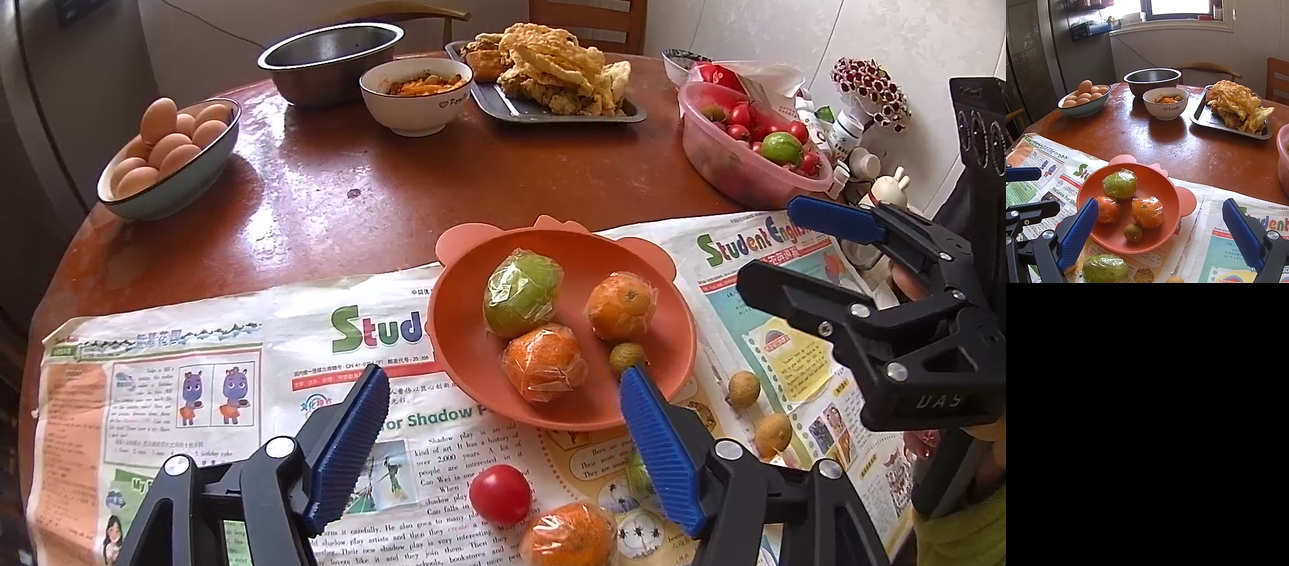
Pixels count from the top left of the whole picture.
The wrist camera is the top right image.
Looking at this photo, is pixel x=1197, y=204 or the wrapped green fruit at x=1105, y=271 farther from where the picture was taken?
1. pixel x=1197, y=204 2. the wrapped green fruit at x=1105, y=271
1
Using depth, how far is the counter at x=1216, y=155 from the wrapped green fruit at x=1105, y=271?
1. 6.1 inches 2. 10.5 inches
2
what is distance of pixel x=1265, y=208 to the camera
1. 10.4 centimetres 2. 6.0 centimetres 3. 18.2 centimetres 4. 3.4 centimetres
3
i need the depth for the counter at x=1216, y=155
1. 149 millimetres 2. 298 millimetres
2
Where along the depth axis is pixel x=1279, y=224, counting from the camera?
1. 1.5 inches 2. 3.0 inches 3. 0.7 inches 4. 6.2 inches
4
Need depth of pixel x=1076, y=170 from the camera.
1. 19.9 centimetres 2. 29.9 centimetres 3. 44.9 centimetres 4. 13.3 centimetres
2
